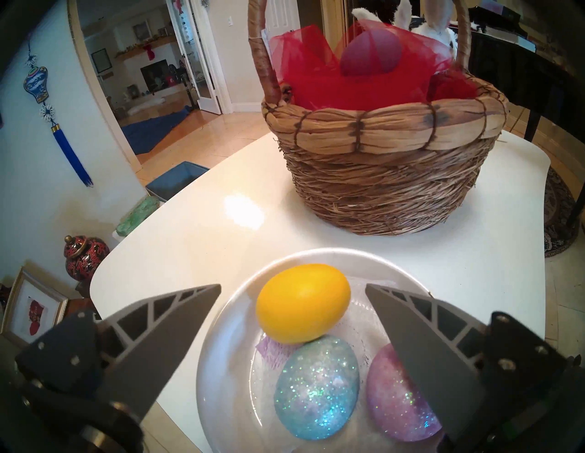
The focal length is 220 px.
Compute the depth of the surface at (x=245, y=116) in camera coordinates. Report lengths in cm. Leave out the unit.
293.0
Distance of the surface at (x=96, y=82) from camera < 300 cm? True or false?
True
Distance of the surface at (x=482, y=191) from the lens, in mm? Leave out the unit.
242
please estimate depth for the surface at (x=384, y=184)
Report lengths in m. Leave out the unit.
0.159
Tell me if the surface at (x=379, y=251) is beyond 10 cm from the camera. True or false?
True
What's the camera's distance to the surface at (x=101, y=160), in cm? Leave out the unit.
97.7
